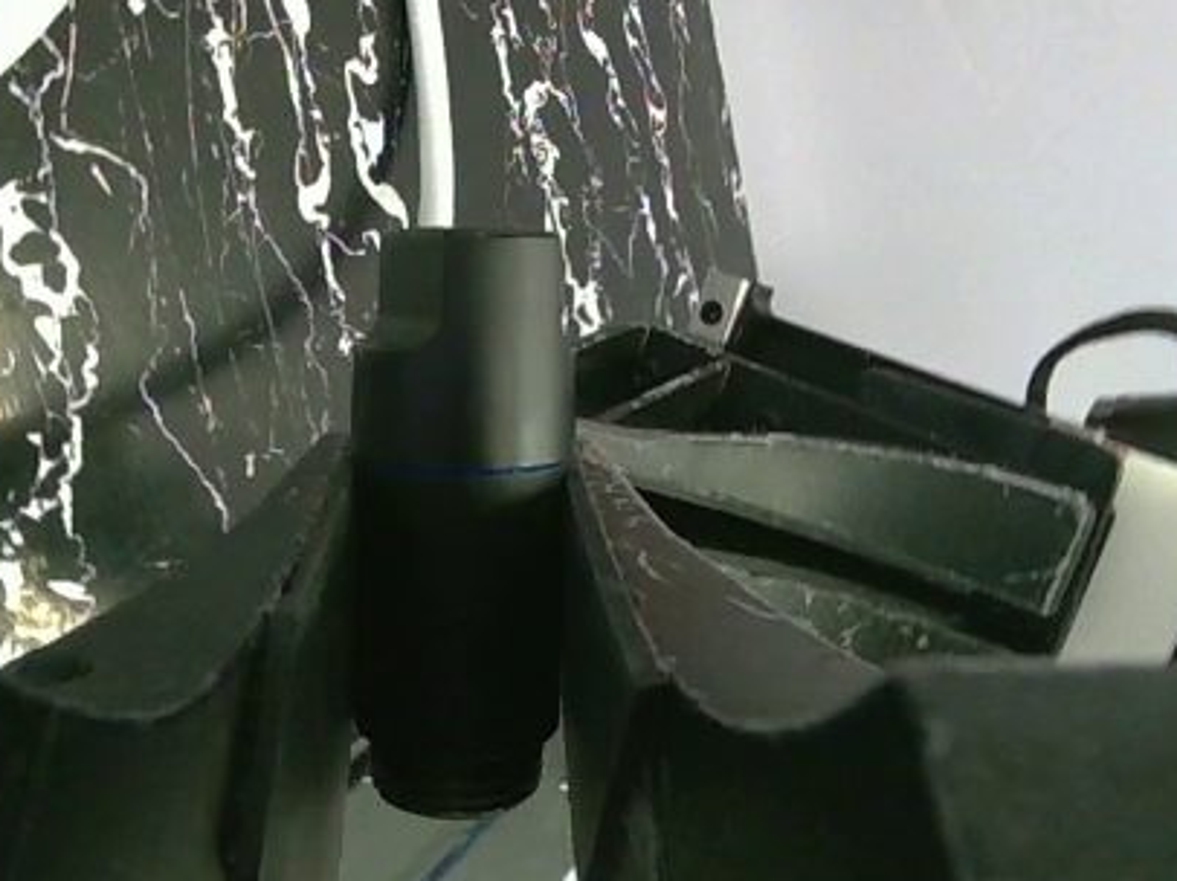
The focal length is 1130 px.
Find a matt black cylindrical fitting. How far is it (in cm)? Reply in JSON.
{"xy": [462, 415], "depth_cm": 11.7}
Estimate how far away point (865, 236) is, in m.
0.826
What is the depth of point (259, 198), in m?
0.425
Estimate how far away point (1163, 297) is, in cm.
73.1
